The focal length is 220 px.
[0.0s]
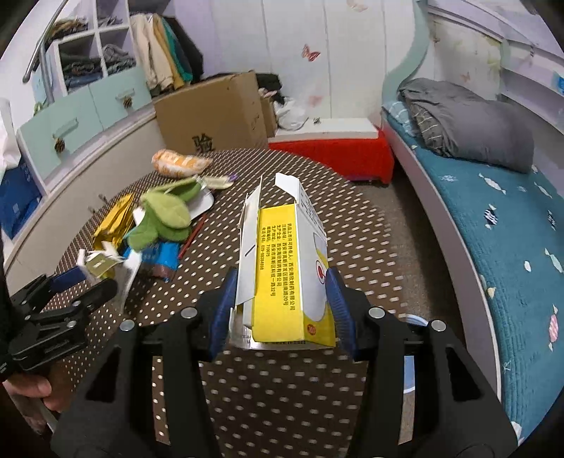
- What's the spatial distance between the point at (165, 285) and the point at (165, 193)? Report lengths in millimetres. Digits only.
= 107
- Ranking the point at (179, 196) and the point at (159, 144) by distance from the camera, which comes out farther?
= point at (159, 144)
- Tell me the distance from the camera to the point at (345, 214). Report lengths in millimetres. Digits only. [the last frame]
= 249
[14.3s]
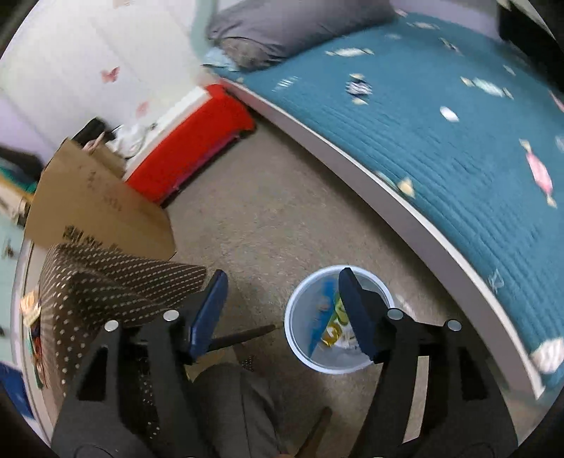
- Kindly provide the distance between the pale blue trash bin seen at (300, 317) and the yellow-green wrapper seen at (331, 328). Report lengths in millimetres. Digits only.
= 169
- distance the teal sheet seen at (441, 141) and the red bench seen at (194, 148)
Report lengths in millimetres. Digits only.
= 1165
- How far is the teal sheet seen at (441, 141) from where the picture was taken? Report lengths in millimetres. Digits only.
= 320
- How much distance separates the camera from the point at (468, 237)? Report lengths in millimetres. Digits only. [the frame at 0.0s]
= 500
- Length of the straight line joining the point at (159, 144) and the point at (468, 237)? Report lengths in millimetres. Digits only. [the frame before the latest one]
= 1351
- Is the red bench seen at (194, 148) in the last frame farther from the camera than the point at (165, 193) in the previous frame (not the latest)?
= Yes
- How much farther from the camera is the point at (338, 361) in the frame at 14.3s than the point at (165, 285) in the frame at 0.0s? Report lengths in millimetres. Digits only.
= 260
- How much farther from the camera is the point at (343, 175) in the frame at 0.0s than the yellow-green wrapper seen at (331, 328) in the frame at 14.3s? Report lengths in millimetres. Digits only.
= 751
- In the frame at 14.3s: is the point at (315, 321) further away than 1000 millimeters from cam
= No
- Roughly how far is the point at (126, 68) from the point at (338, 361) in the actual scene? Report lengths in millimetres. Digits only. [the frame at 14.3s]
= 1723
